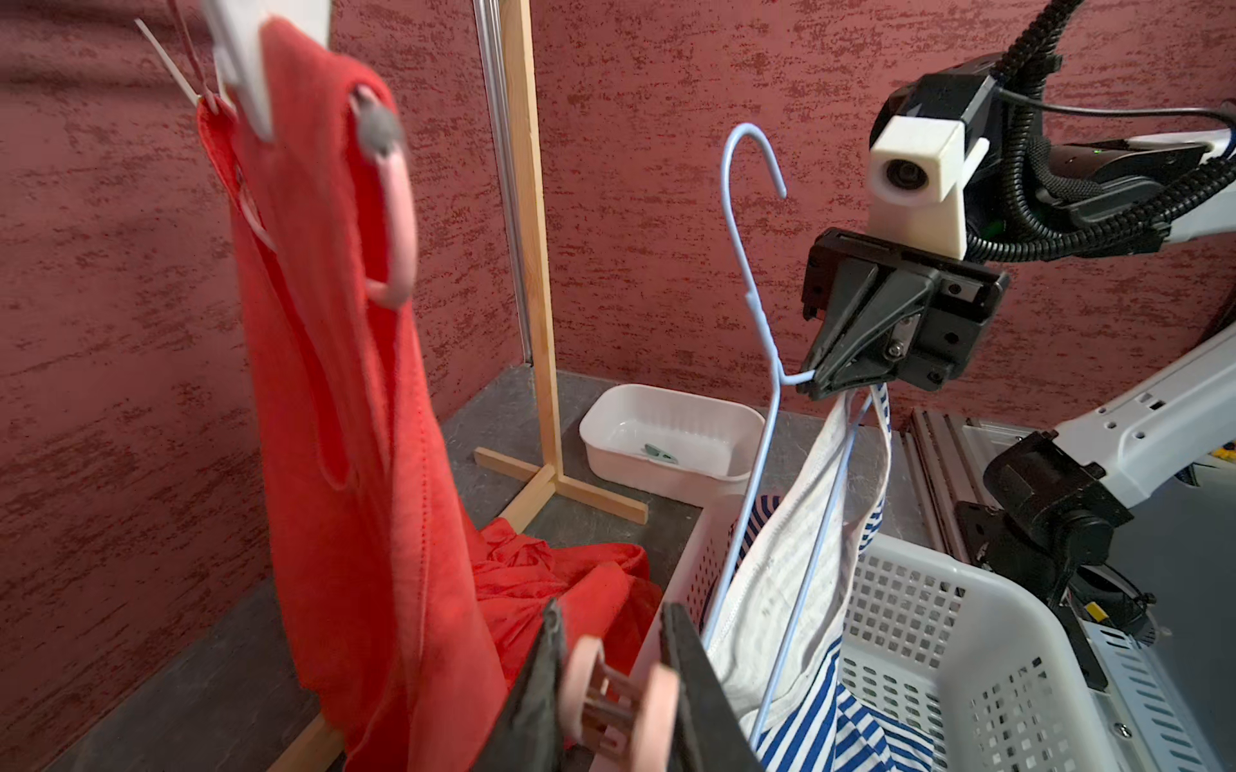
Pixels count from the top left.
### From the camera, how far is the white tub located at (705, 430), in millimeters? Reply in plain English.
Relative to the camera, the white tub located at (705, 430) sits at a depth of 670 millimeters.

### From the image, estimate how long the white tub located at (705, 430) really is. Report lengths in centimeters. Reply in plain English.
In the real world, the longest dimension of the white tub located at (705, 430) is about 24.8 centimeters.

